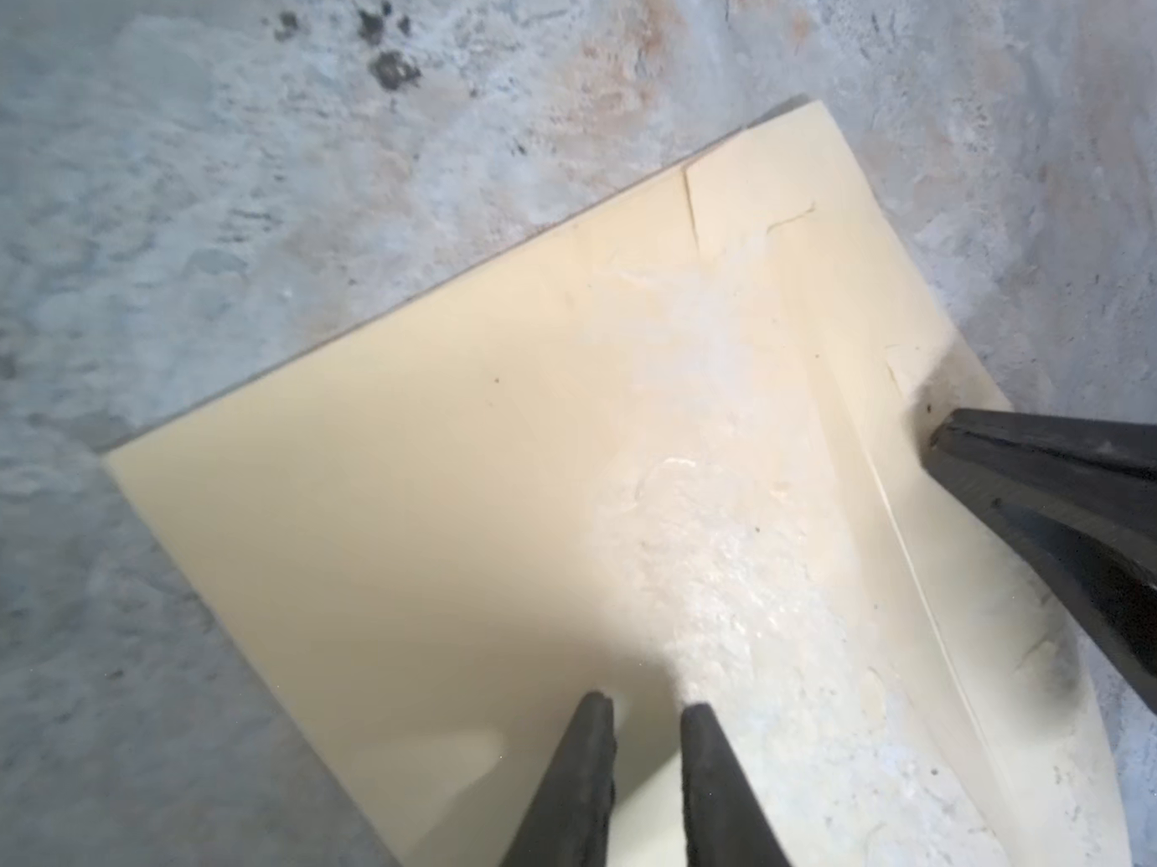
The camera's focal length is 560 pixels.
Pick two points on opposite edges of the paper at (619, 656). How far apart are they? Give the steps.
True size ≈ 12.8 cm
Edges: (351, 793), (944, 492)
Size in the image = √((944 - 351)² + (793 - 492)²) = 665 px
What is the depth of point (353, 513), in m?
0.081
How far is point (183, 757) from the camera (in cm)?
7.4
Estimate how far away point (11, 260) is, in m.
0.066
